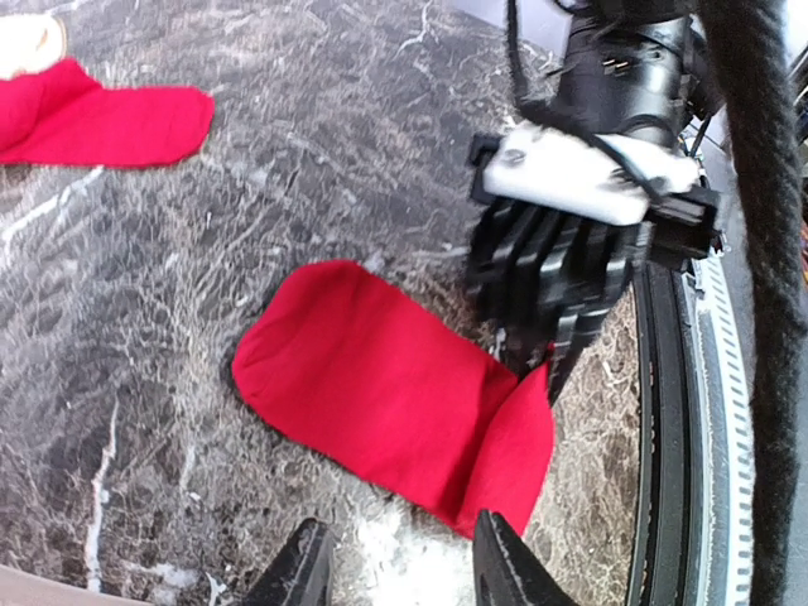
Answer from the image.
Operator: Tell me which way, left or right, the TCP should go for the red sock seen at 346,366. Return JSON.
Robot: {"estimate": "left"}
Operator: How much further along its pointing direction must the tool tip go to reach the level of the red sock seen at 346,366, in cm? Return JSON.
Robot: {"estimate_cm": 8.7}
